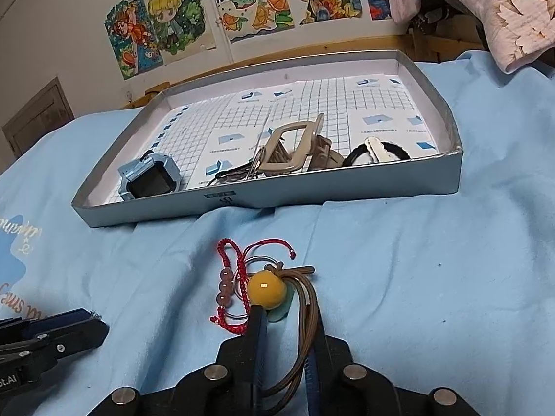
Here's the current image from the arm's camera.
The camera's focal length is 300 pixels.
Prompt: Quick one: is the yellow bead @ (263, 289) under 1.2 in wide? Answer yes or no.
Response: yes

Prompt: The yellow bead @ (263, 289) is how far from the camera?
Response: It's about 4.9 in away.

